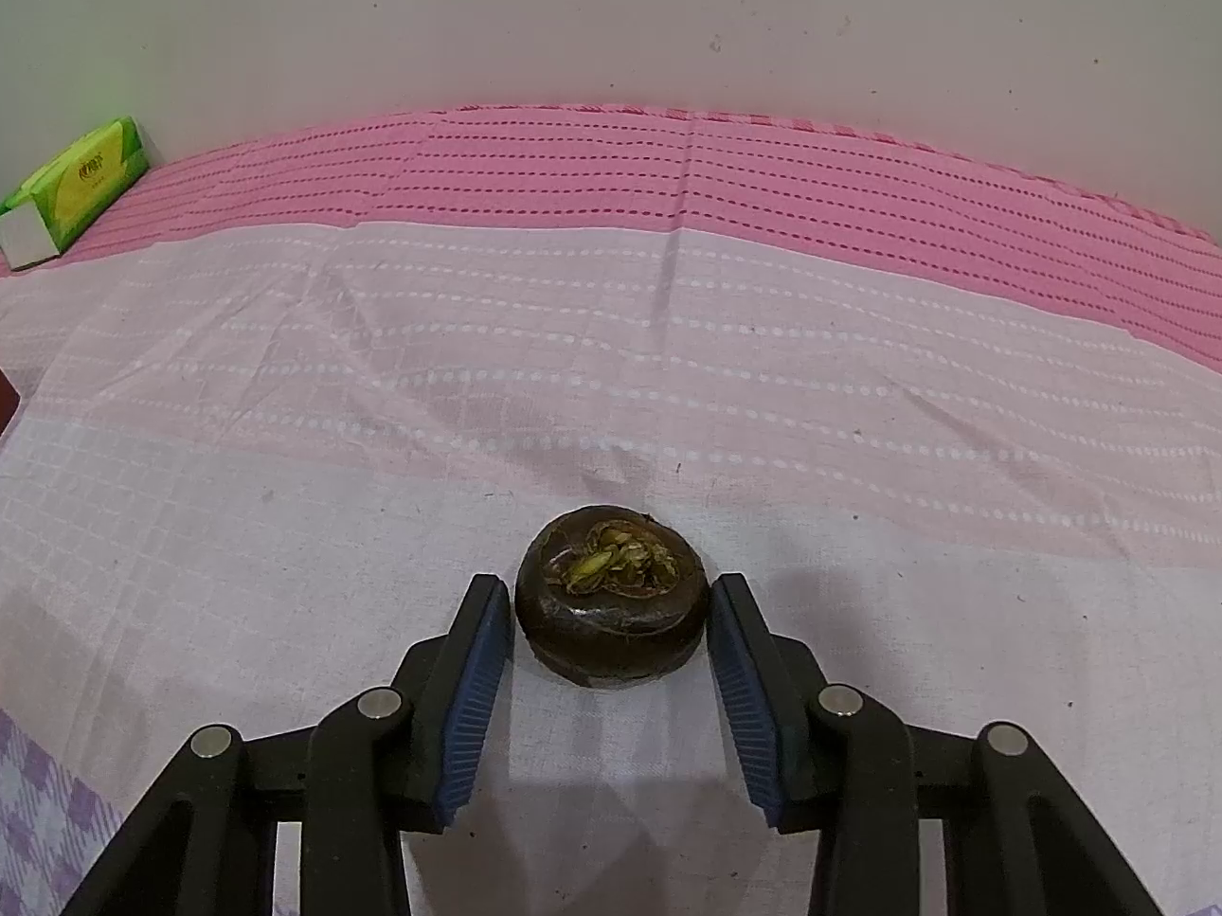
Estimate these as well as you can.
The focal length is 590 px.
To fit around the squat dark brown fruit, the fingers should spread 38 mm.
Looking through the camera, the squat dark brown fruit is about 105 mm away.
